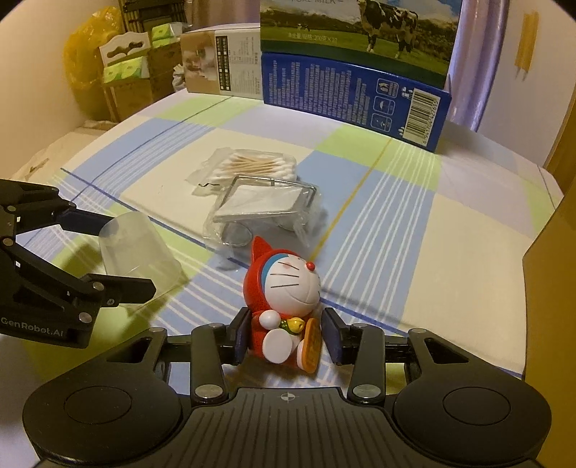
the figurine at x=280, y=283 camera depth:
13 cm
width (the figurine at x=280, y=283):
4 cm
